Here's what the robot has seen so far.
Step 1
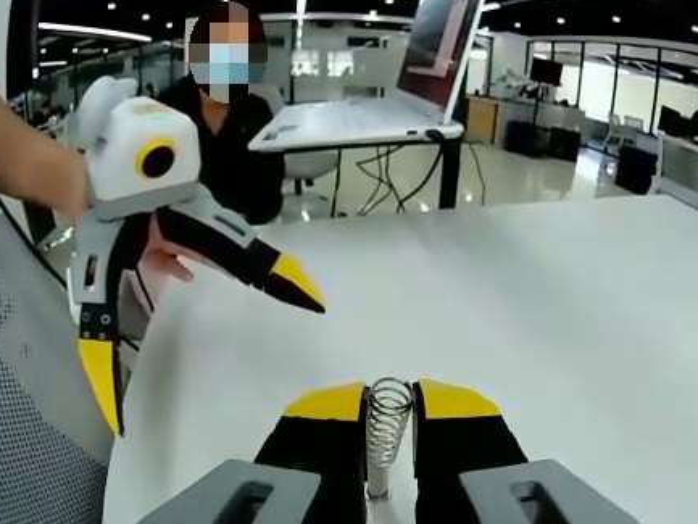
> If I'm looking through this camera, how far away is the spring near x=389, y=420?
Approximately 12 centimetres
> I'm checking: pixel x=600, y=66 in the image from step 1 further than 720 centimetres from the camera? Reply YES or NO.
NO
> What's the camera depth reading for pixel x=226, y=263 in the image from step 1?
Approximately 23 centimetres
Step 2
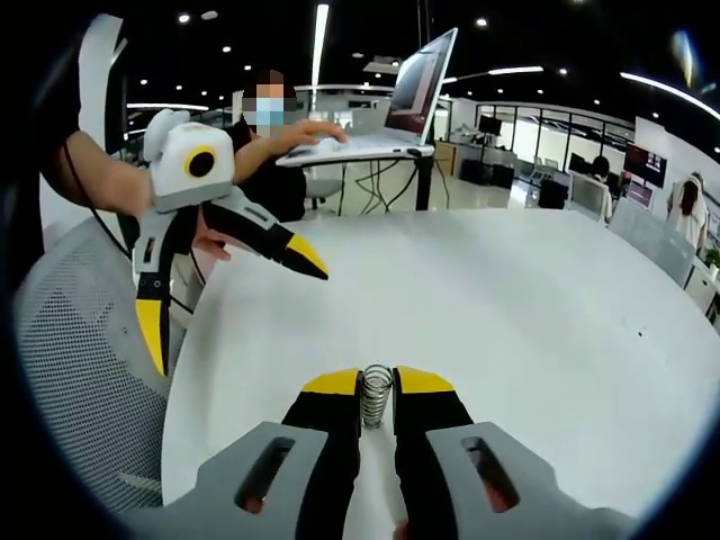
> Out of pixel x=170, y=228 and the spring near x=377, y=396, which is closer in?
The spring near x=377, y=396
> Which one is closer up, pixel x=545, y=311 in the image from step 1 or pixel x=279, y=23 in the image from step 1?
Pixel x=545, y=311 in the image from step 1
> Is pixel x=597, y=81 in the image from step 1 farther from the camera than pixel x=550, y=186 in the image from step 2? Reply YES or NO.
YES
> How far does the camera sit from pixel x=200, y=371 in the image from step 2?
Approximately 17 centimetres
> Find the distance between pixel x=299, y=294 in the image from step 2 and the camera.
Approximately 28 centimetres
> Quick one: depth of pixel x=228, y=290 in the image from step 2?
Approximately 28 centimetres
